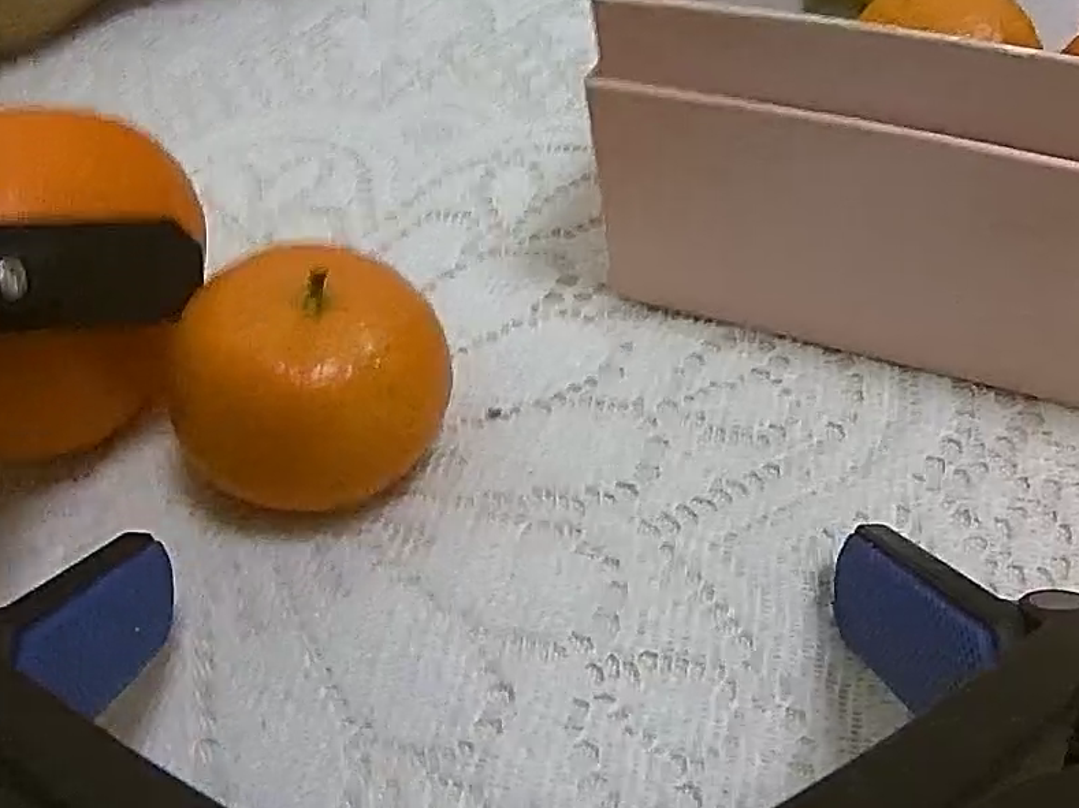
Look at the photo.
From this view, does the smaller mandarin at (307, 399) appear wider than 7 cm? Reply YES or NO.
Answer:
NO
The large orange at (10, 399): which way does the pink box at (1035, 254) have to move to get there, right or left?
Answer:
Left
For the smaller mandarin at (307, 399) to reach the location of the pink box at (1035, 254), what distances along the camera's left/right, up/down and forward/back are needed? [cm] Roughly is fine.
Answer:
12 cm to the right, 2 cm up, 0 cm back
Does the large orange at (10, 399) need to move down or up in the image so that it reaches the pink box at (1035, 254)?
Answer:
Up
